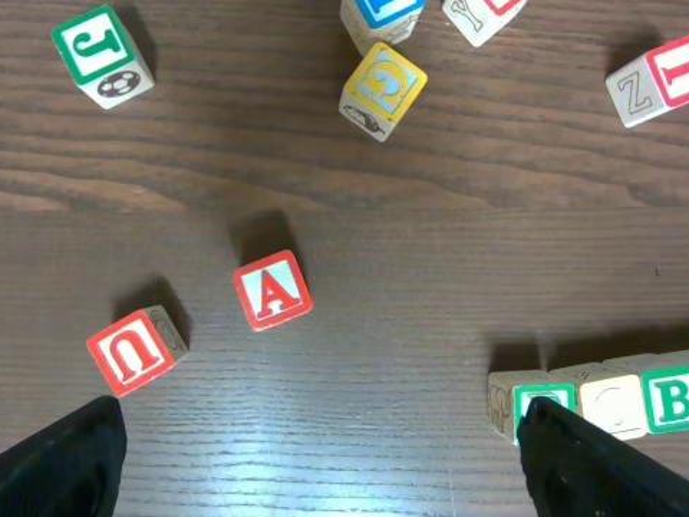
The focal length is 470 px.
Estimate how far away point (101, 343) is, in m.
0.211
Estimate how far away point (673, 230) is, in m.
0.255
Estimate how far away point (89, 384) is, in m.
0.240
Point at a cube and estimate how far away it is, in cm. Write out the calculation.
Pixel: (668, 78)
Endpoints: (649, 52), (673, 108)
Apparent span = sqrt((673 - 649)^2 + (108 - 52)^2) = 61 px
Real span: about 2.9 cm
Distance from the camera = focal length * real span / apparent span = 470 * 2.9 / 61 = 22.3 cm
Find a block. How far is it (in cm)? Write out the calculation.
Pixel: (94, 42)
Endpoints: (72, 74), (133, 42)
Apparent span = sqrt((133 - 72)^2 + (74 - 42)^2) = 69 px
Real span: about 3.2 cm
Distance from the camera = focal length * real span / apparent span = 470 * 3.2 / 69 = 21.8 cm
